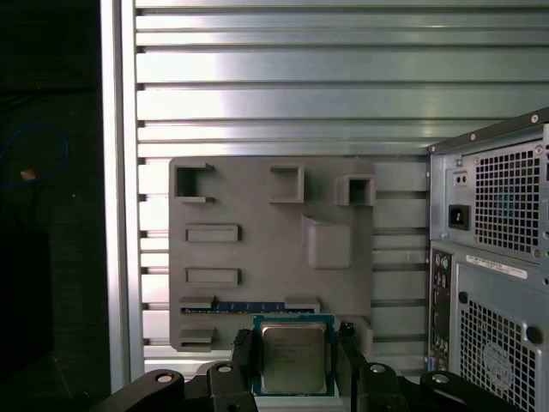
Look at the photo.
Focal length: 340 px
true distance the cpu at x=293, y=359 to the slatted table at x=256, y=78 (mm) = 301
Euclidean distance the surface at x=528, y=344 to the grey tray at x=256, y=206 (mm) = 252
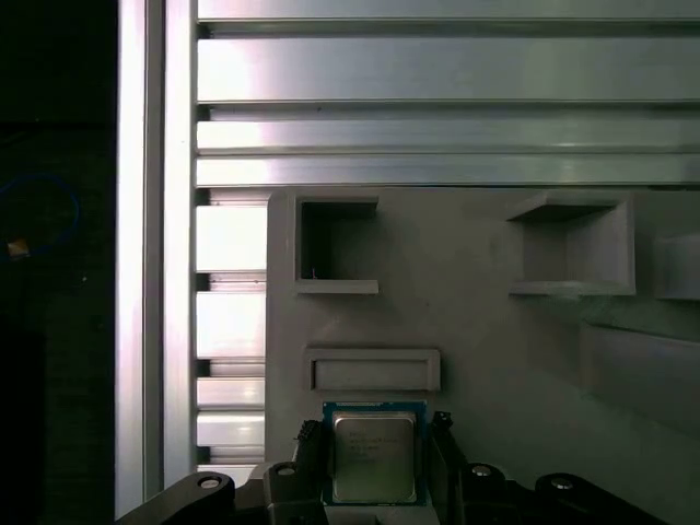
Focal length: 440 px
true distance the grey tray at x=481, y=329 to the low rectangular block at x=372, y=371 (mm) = 53
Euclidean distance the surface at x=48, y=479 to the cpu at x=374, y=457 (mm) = 1244
